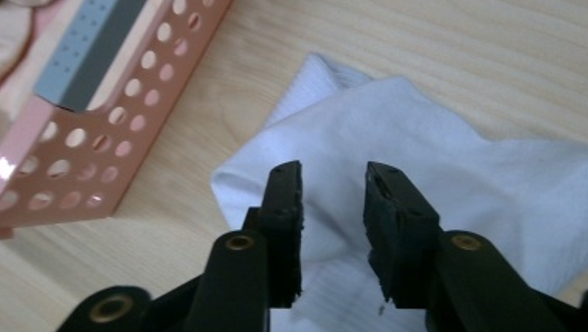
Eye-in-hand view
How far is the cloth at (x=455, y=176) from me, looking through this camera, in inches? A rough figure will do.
6 in

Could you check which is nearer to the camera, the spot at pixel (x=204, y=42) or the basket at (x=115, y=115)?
The basket at (x=115, y=115)

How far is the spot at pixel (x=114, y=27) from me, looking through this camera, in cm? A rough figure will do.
12 cm

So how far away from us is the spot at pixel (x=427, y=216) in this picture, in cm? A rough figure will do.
7 cm

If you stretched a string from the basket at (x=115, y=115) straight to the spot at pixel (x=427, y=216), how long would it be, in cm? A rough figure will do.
15 cm

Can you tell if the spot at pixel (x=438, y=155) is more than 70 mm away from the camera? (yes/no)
Yes

